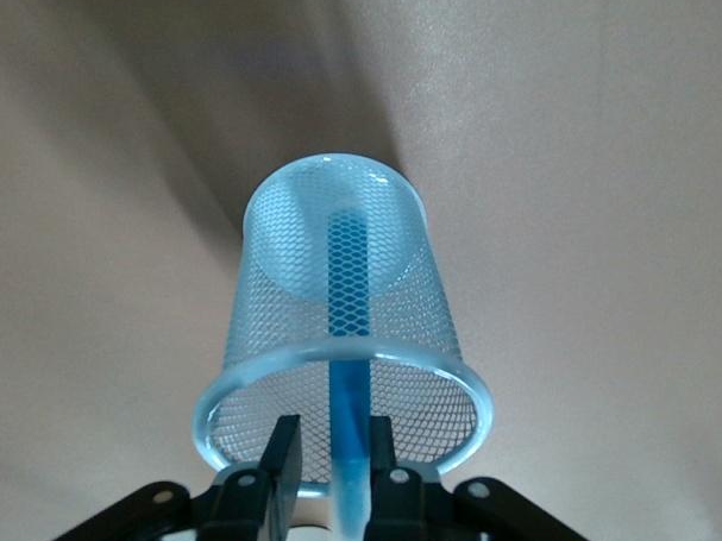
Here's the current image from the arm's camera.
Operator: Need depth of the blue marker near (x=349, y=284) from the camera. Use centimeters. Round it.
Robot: 13 cm
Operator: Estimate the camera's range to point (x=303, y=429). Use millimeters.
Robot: 167 mm
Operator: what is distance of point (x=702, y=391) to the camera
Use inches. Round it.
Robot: 12 in
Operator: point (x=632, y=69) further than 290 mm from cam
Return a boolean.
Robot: false
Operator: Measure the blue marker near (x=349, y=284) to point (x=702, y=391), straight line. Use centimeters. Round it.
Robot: 31 cm
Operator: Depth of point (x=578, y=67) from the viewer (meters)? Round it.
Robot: 0.16 m
